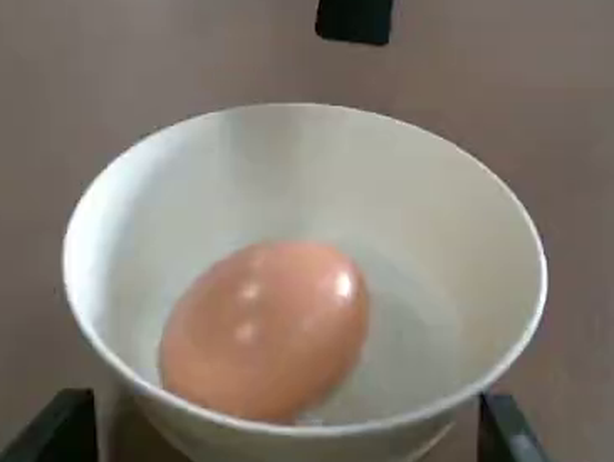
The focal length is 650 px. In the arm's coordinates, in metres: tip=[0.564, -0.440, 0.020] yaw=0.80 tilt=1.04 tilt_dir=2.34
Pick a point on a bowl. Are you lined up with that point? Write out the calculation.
Bowl: pixel (431, 264)
Where the gripper would land if it went straight down: (290, 403)
Gap right in the image ~ 0.040 m
Gap up in the image ~ 0.055 m
Image right, in the arm's axes = (cos(yaw), sin(yaw)) = (cos(0.80), sin(0.80)) = (0.697, 0.717)
Image up, in the arm's axes = (-sin(yaw), cos(yaw)) = (-0.717, 0.697)
Move = gap right * image right + gap up * image up = 0.040 * (0.697, 0.717) + 0.055 * (-0.717, 0.697) = (-0.012, 0.067) m
New position = tip + move = (0.564, -0.440) + (-0.012, 0.067) = (0.552, -0.373) m
Length of the move = sqrt((-0.012)**2 + 0.067**2) = 0.068 m
Lined up (within 0.02 m)? 0.068 >= 0.02, so no
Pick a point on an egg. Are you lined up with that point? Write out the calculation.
Egg: pixel (267, 330)
Where the gripper would land if it went straight down: (290, 403)
Gap right in the image ~ -0.007 m
Gap up in the image ~ 0.014 m
Image right, in the arm's axes = (cos(yaw), sin(yaw)) = (cos(0.80), sin(0.80)) = (0.697, 0.717)
Image up, in the arm's axes = (-sin(yaw), cos(yaw)) = (-0.717, 0.697)
Move = gap right * image right + gap up * image up = -0.007 * (0.697, 0.717) + 0.014 * (-0.717, 0.697) = (-0.015, 0.005) m
New position = tip + move = (0.564, -0.440) + (-0.015, 0.005) = (0.549, -0.435) m
Length of the move = sqrt((-0.015)**2 + 0.005**2) = 0.016 m
Lined up (within 0.02 m)? 0.016 < 0.02, so yes
